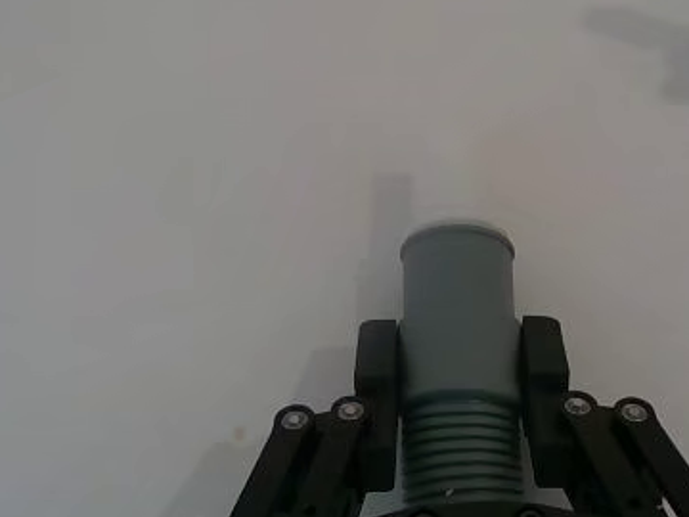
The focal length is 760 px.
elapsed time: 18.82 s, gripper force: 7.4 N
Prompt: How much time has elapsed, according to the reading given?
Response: The elapsed time is 18.82 s.

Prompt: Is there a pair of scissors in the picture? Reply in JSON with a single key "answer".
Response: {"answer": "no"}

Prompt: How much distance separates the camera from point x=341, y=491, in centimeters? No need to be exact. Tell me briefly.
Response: I'd estimate 13 centimetres.

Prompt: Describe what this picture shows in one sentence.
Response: A black two-fingered gripper holds a grey tube with a smooth end and a ribbed lower part in front of a plain, pale surface with faint shadows.

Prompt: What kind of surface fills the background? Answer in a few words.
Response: A plain, pale surface

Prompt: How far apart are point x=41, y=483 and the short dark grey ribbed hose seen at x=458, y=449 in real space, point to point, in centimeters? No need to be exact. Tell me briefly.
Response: Estimated: 8 centimetres.

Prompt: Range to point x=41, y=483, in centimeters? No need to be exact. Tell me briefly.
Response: It's roughly 16 centimetres from the lens.

